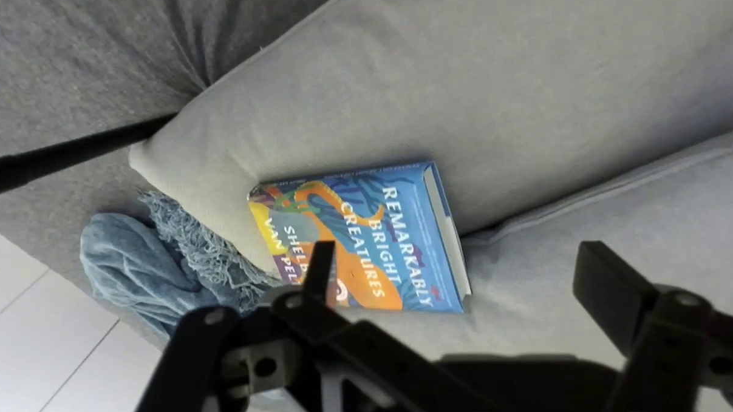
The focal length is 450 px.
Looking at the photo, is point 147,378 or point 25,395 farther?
point 147,378

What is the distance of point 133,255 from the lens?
33.55 inches

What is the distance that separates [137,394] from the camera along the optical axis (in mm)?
2196

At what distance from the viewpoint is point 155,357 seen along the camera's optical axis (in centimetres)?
231.8

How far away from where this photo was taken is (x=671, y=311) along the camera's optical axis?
0.110 m

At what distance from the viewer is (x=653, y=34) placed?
0.329 meters

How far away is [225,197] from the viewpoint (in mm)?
566

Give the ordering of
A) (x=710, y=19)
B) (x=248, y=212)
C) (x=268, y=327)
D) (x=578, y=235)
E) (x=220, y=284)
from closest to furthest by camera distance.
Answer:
(x=268, y=327) → (x=710, y=19) → (x=578, y=235) → (x=248, y=212) → (x=220, y=284)

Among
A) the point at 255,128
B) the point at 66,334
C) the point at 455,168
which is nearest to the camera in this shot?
the point at 455,168

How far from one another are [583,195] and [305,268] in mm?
314

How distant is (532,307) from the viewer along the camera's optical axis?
1.411ft

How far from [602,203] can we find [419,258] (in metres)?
0.173

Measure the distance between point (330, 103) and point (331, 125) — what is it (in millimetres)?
22

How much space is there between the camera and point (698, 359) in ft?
0.282

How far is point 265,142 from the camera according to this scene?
0.493 metres

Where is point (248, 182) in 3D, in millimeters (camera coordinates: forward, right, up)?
(543, -143, 28)

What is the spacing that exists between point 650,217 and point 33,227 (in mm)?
1208

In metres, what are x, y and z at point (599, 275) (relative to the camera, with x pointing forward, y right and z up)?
(0.142, 0.075, -0.022)

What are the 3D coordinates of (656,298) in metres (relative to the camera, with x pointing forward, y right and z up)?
(0.119, 0.078, -0.025)

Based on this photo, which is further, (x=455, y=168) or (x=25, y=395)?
(x=25, y=395)

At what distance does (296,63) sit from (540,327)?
14.08 inches

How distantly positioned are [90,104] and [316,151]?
1.654 ft

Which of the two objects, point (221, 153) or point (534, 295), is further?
point (221, 153)
